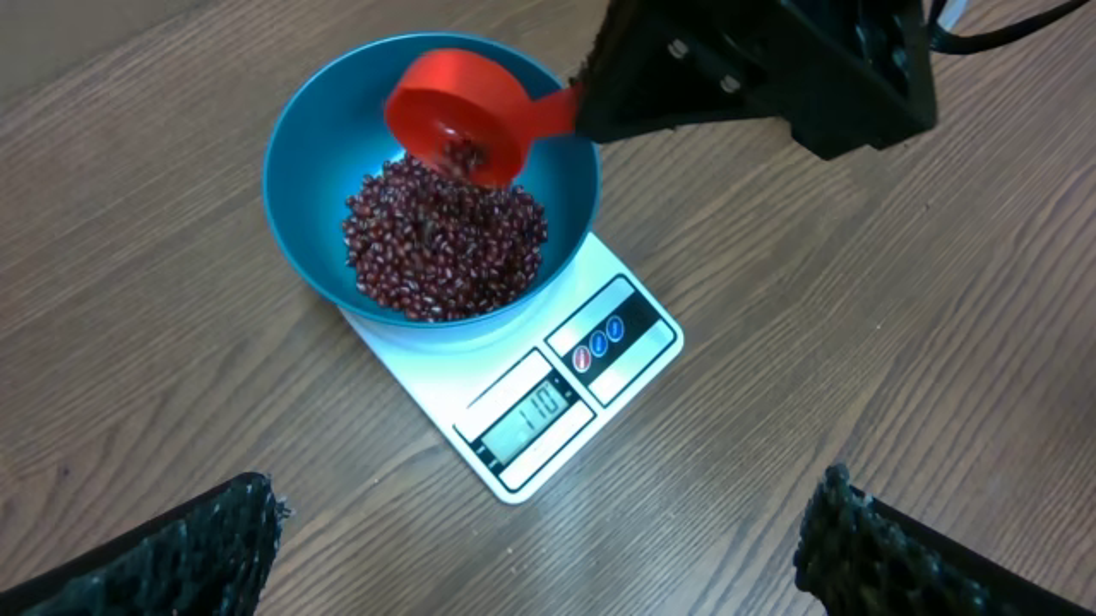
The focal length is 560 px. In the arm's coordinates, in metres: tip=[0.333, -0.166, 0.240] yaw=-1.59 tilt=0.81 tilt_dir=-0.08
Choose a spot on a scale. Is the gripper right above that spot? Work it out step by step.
Scale: pixel (548, 402)
Where the gripper would land: (517, 509)
Offset right in the image ≈ 0.016 m
Offset up in the image ≈ 0.060 m
Image right, in the arm's axes = (cos(yaw), sin(yaw)) = (cos(-1.59), sin(-1.59)) = (-0.019, -1.000)
Image up, in the arm's axes = (-sin(yaw), cos(yaw)) = (1.000, -0.019)
Move = offset right × image right + offset up × image up = 0.016 × (-0.019, -1.000) + 0.060 × (1.000, -0.019) = (0.060, -0.017) m
New position = tip + move = (0.333, -0.166) + (0.060, -0.017) = (0.393, -0.183) m
Length of the move = √(0.060² + (-0.017)²) = 0.062 m
Lined up (within 0.02 m)? 0.062 ≥ 0.02, so no
